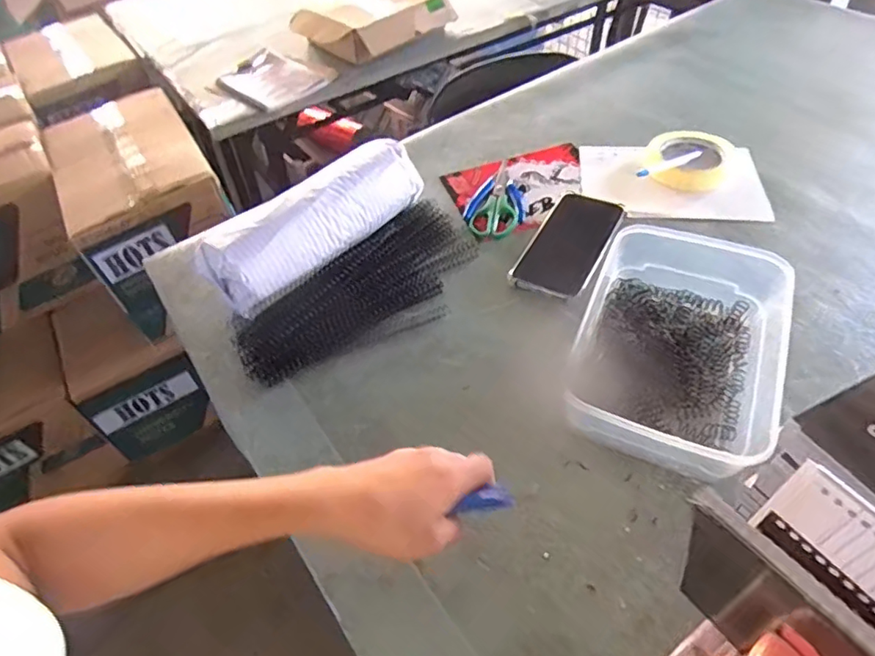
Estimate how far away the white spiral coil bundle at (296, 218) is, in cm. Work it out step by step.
Edge pixels: (209, 281), (405, 148)
True size ≈ 25.7 cm
Size in pixels = √((405 − 209)² + (281 − 148)²) = 237 px
Focal length ≈ 560 px
Depth = focal length × true size / size in pixels = 560 × 25.7 / 237 = 60.7 cm
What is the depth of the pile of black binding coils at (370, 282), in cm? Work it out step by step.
Edge pixels: (250, 379), (465, 233)
True size ≈ 27.9 cm
Size in pixels = √((465 − 250)² + (379 − 233)²) = 260 px
Depth = focal length × true size / size in pixels = 560 × 27.9 / 260 = 60.1 cm
